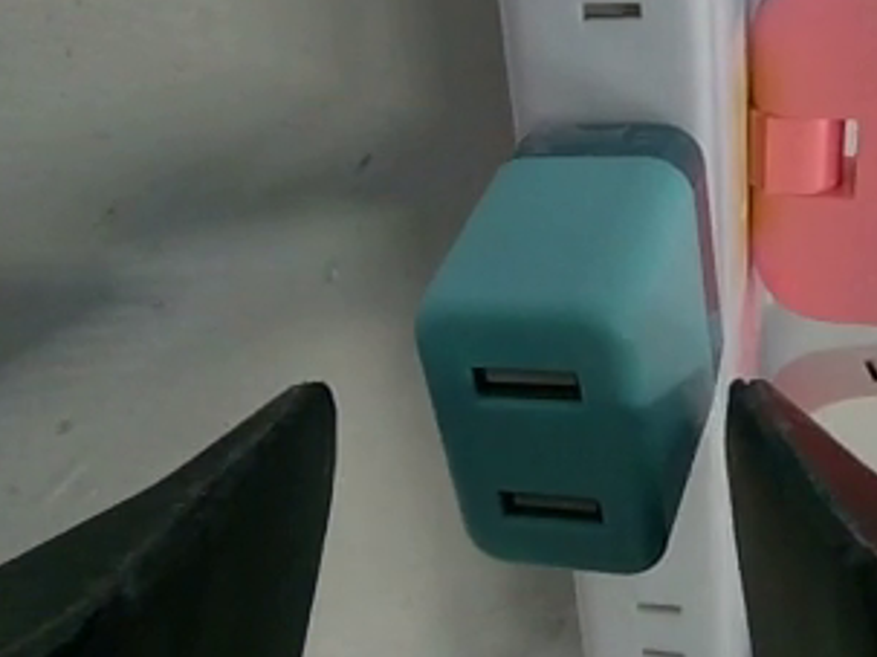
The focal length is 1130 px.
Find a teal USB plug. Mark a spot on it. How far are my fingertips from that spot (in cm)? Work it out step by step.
Where the fingertips would meet: pixel (532, 395), depth ≈ 14.8 cm
Teal USB plug: pixel (565, 328), depth ≈ 12.0 cm
Forward = object depth - fingertip depth = 12.0 - 14.8 = -2.8 cm
Right of the fingertips ≈ 0.5 cm
Down from the fingertips ≈ -1.2 cm
Distance = √(forward² + right² + down²) = √((-2.8)² + 0.5² + (-1.2)²) = 3.1 cm
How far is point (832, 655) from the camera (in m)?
0.09
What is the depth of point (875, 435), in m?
0.22
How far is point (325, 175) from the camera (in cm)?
18.0
